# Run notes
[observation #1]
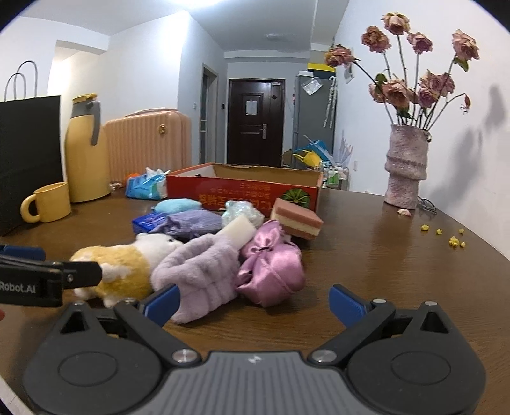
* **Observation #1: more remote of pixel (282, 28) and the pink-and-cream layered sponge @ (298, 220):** pixel (282, 28)
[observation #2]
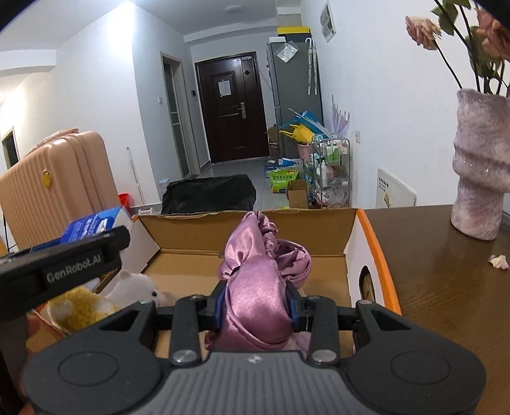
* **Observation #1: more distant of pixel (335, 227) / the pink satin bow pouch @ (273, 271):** pixel (335, 227)
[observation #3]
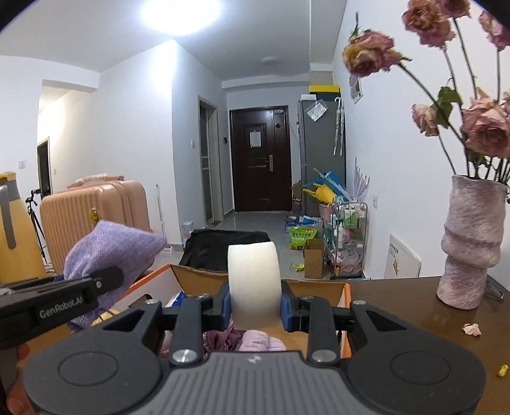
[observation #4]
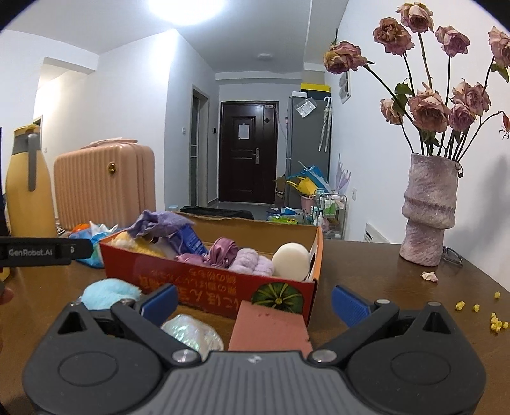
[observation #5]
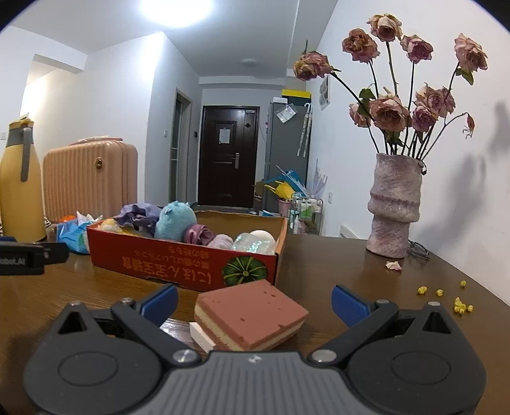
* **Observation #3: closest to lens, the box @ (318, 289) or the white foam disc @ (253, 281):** white foam disc
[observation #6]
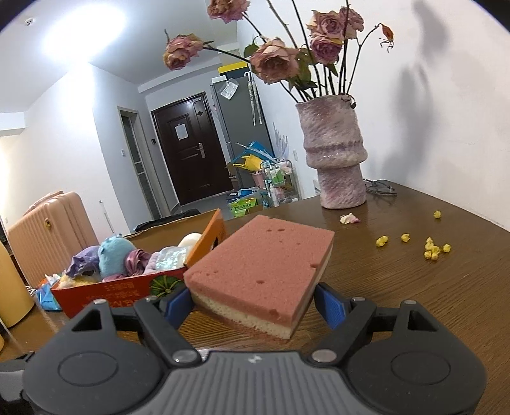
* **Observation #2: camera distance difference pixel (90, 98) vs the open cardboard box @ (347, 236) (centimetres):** 167
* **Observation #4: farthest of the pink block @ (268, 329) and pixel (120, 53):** pixel (120, 53)
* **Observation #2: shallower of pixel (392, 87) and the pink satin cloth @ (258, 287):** pink satin cloth @ (258, 287)
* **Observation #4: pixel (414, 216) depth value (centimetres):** 42
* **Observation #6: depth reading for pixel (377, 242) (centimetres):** 32
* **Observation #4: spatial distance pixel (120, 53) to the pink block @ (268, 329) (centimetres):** 368
